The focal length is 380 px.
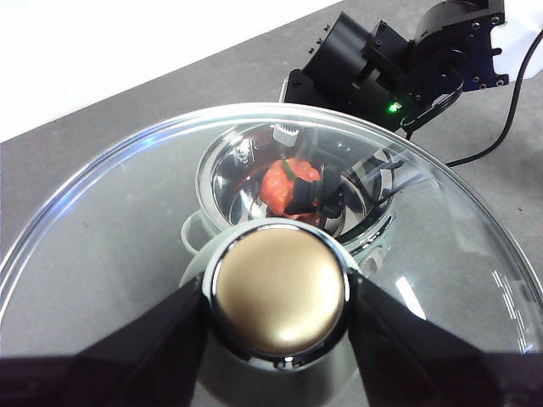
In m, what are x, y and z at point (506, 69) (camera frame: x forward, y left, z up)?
(0.301, -0.178, 0.105)

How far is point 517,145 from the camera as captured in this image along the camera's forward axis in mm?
648

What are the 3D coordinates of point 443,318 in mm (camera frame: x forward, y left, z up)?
(489, -209, -145)

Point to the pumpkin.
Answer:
(277, 186)

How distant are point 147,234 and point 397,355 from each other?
0.47 m

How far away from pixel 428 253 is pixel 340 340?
1.426ft

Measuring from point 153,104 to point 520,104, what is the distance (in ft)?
2.28

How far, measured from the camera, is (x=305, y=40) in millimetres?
891

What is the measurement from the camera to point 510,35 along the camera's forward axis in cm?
28.3

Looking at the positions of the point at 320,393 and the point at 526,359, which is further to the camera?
the point at 320,393

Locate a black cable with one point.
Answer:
(509,119)

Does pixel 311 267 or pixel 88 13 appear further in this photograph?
pixel 88 13

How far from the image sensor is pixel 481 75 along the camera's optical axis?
305mm

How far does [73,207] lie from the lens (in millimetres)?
184

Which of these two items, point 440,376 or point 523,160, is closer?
point 440,376

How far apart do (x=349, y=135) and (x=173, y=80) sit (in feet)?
2.29

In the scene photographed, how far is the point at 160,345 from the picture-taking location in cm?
9.0

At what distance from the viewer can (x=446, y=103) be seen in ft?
1.07

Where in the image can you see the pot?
(222,173)

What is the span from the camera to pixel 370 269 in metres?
0.35

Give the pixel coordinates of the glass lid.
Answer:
(110, 254)
